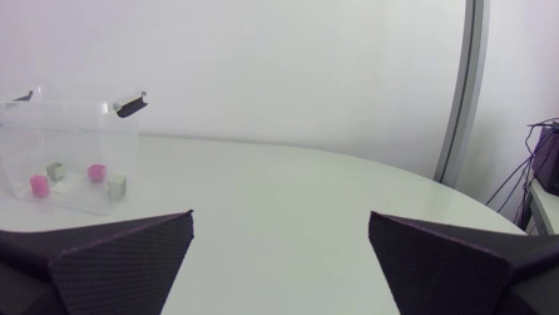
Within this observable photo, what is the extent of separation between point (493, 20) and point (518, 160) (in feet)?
2.23

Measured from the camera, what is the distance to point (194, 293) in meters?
0.28

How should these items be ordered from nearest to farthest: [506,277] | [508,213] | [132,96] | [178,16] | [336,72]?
[506,277]
[132,96]
[178,16]
[336,72]
[508,213]

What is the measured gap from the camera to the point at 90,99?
0.46m

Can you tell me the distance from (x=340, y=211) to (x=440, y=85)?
645 mm

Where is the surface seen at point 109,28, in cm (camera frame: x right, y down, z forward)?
(-49.0, -36.4, 65.2)

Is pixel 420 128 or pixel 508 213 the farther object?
pixel 508 213

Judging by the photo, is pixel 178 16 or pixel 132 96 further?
pixel 178 16

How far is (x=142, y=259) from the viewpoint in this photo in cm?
6.8

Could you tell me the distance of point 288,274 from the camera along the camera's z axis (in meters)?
0.33

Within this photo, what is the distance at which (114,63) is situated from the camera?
0.69 meters

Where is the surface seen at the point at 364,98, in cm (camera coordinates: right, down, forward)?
(25.4, -17.6, 81.7)

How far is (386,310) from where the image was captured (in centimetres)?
27.8

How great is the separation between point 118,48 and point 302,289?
2.513ft

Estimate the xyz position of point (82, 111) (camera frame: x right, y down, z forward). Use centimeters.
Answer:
(-25.1, -5.6, 29.6)

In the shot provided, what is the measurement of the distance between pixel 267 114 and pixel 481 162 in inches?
36.06

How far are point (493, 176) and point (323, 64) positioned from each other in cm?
94.5

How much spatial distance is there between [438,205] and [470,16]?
1.534 feet

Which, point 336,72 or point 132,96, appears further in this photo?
point 336,72

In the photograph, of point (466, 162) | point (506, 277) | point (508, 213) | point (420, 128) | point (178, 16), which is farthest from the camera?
point (508, 213)

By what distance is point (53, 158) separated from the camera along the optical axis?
1.082ft

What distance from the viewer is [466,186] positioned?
39.76 inches

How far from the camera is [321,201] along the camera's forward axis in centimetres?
51.9
